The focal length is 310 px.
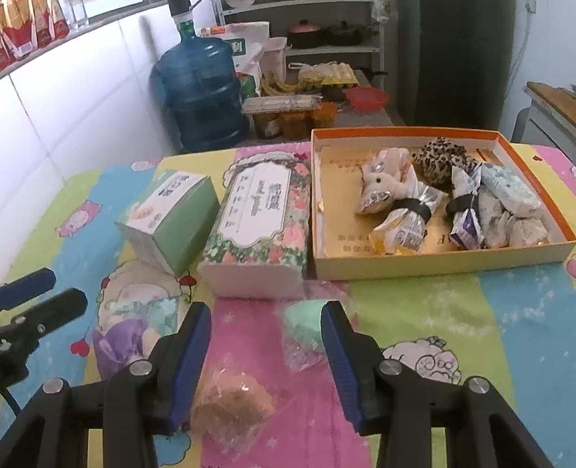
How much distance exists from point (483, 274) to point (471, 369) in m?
0.099

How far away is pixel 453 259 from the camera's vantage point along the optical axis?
9.66 inches

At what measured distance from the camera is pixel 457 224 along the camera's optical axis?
0.269 metres

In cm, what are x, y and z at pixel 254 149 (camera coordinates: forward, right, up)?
(45.8, -5.1, 13.1)

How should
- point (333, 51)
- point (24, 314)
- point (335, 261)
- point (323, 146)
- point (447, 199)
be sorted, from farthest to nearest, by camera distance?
point (333, 51) → point (323, 146) → point (447, 199) → point (335, 261) → point (24, 314)

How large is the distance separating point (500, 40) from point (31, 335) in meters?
2.341

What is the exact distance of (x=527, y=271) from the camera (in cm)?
24.7

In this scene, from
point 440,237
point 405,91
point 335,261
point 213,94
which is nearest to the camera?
point 335,261

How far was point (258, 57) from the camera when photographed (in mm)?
1199

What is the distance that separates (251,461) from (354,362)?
0.164 metres

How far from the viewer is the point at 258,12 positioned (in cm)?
168.2

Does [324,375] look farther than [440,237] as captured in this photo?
No

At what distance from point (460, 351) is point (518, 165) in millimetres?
289

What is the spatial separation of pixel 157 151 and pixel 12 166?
572 millimetres

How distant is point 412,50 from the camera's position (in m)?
1.577

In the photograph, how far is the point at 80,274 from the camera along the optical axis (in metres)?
0.316

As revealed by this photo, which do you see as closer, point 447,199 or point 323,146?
point 447,199

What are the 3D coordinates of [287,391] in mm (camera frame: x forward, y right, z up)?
(213, 1, -121)

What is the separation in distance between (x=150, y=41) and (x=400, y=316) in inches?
42.27

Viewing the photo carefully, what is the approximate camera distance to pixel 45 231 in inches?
15.41

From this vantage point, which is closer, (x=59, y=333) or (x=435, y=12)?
(x=59, y=333)

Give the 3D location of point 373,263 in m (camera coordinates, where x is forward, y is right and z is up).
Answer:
(0.254, 0.073, -0.025)

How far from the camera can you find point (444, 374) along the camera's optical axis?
20.2cm
